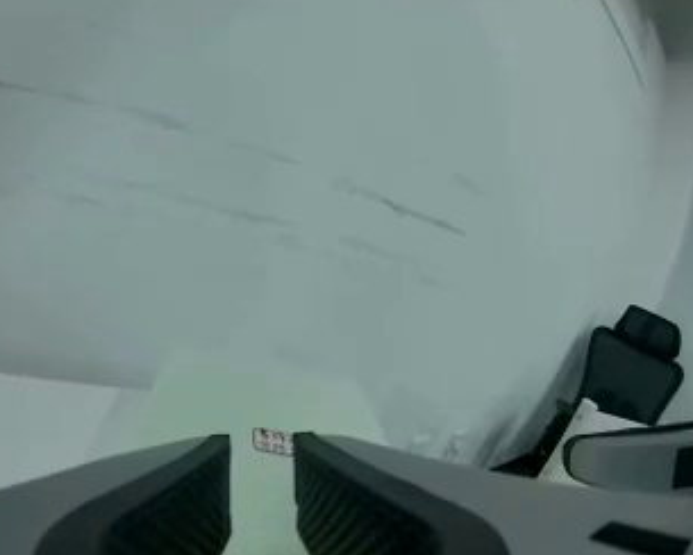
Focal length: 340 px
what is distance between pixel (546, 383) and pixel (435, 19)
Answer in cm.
163.8 cm.
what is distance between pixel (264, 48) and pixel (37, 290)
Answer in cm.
52.4 cm.
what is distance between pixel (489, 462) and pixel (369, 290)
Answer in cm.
143.1 cm.
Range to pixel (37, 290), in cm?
38.7 cm.
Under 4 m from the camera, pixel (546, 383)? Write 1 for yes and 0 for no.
1
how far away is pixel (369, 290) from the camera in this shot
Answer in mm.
754 mm.
